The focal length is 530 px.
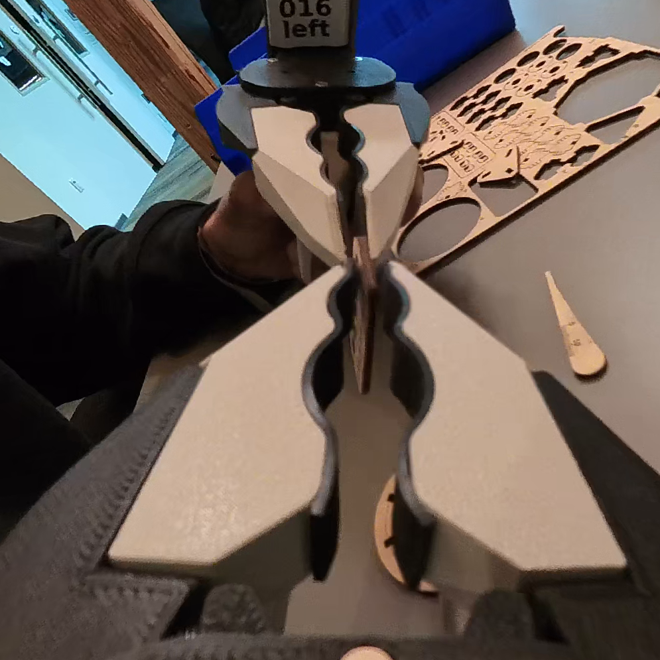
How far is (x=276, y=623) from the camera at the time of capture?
0.20m

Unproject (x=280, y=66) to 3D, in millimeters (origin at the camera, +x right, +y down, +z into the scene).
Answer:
(-21, -125, 251)

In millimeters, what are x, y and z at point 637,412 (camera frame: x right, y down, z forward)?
(99, 26, 163)

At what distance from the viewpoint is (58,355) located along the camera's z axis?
0.41 meters

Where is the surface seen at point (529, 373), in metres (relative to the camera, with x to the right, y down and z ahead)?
(0.036, 0.008, 0.091)

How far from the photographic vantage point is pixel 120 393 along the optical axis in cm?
44.4

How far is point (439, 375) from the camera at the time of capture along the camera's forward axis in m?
0.09

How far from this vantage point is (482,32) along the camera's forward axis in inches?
17.11

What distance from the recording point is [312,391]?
0.308 ft

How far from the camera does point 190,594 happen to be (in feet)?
0.21

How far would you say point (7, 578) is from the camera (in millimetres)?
66

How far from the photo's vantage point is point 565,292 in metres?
0.21

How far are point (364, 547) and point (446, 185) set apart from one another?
0.732 feet
